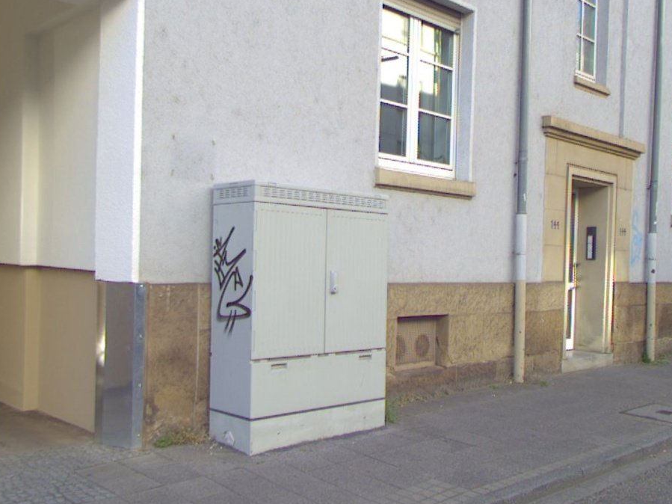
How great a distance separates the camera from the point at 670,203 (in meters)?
11.4

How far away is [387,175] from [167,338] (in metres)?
2.60

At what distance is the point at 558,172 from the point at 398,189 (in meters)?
2.95

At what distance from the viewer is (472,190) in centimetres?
770

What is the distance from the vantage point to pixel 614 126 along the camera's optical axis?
10194 millimetres

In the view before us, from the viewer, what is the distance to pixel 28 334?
6240 millimetres

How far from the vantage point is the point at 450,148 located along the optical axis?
790 cm

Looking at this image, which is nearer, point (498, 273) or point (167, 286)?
point (167, 286)

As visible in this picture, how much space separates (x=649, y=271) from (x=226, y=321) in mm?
7724

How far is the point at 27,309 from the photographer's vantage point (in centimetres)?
626

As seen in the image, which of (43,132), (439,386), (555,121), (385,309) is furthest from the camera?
(555,121)

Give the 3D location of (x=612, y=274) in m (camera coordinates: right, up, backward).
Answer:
(3.74, -0.29, -10.13)

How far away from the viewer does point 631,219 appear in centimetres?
1047

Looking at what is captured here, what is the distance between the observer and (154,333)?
16.9ft

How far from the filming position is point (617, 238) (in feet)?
33.3

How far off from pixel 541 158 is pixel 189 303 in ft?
16.7

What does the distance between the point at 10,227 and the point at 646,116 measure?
8682mm

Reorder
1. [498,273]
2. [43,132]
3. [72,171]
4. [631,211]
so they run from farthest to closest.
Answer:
[631,211] → [498,273] → [43,132] → [72,171]

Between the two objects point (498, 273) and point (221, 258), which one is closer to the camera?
point (221, 258)

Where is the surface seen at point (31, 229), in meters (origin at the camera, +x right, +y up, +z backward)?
(-2.56, 0.18, -6.16)

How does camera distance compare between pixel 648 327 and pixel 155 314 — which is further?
pixel 648 327

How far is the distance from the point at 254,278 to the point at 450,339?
3.09 meters

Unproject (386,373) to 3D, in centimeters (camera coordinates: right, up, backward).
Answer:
(41, -95, -603)
